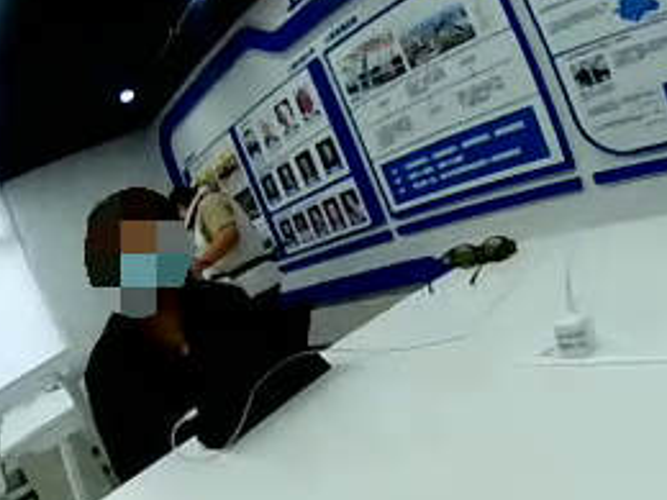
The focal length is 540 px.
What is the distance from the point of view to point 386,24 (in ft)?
8.74

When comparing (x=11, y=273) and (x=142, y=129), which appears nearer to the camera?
(x=11, y=273)

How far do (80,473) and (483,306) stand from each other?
1.79 m

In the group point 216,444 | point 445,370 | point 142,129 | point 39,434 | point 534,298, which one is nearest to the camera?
point 445,370

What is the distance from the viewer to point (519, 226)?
100.29 inches

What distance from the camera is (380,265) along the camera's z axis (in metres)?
3.39

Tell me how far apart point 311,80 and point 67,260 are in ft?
8.98

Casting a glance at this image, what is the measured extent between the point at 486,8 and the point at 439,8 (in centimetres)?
25.6

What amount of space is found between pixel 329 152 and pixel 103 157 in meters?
2.62

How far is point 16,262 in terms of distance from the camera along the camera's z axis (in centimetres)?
416.7

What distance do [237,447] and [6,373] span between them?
4263mm

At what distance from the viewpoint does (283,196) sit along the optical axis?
3838 mm

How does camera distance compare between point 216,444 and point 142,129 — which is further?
point 142,129

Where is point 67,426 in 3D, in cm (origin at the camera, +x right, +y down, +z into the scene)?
(-102.0, 60.5, 178.3)

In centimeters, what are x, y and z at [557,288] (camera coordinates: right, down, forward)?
(32.4, 4.8, 73.6)

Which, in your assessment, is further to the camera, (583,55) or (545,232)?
(545,232)

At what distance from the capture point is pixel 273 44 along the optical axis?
3336 millimetres

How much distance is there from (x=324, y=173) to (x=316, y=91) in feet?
1.76

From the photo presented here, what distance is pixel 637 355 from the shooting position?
17.12 inches

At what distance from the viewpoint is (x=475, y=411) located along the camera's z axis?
18.48 inches

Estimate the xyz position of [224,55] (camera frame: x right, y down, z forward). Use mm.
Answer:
(-811, -1451, 3742)

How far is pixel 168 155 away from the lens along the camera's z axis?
4906 millimetres

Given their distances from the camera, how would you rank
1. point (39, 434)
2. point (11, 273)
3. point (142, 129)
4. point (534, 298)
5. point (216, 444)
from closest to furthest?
point (216, 444), point (534, 298), point (39, 434), point (11, 273), point (142, 129)
